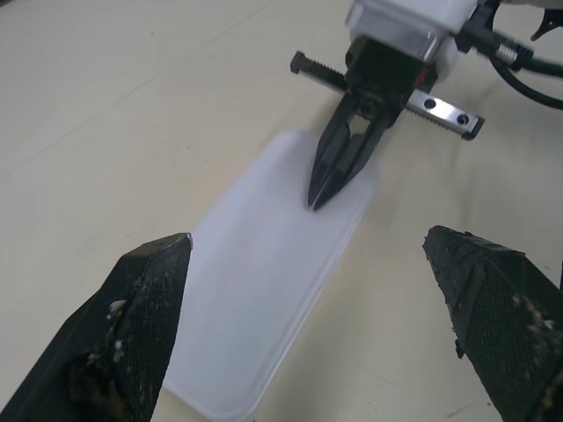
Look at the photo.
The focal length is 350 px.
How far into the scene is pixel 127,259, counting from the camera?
About 7.7 cm
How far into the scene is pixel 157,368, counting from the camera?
About 7.4 cm
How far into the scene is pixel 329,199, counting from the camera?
About 22.6 cm
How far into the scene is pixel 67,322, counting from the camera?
About 6.3 cm
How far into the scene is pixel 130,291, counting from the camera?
About 6.4 cm
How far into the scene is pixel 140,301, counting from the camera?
About 6.6 cm
